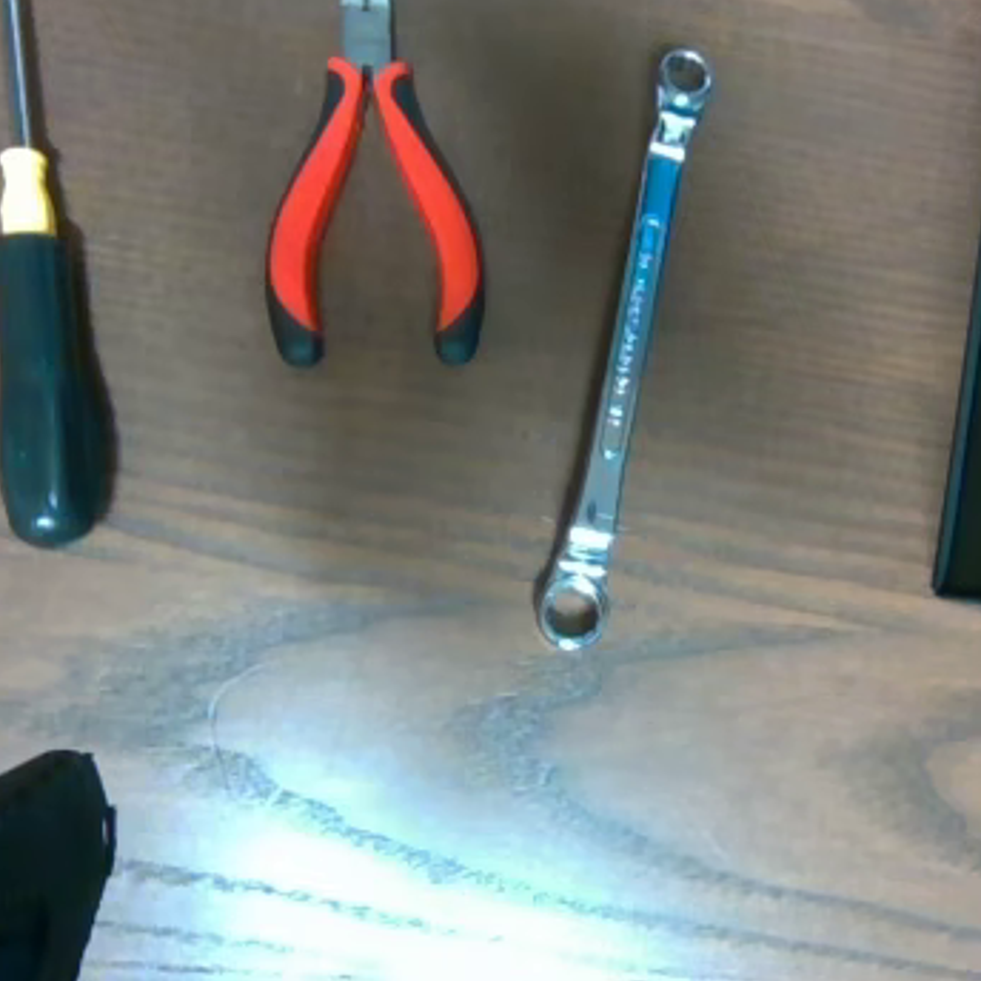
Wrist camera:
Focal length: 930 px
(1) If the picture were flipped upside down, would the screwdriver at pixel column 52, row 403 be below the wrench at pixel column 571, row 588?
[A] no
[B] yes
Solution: B
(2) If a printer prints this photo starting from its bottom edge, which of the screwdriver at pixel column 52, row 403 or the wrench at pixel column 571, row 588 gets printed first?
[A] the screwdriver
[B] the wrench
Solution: B
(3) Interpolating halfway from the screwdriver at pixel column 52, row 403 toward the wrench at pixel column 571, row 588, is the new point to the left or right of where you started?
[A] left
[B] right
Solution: B
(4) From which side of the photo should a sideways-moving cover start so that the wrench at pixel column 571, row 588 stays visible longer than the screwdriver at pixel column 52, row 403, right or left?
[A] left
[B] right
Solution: A
